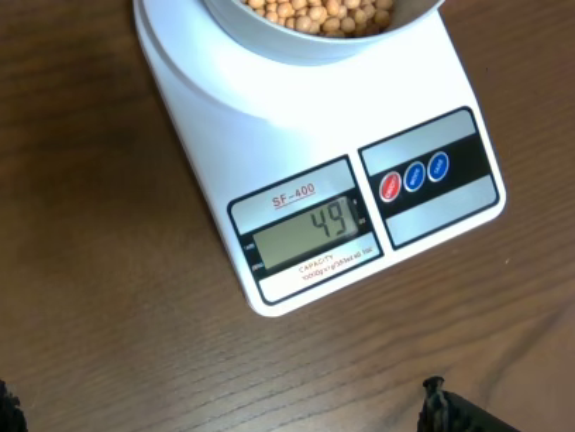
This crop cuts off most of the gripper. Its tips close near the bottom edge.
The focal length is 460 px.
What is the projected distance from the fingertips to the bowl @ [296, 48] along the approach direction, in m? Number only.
0.120

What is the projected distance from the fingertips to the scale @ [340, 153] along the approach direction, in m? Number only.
0.157

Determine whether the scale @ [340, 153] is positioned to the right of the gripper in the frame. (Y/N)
Y

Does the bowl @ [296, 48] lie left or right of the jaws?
right

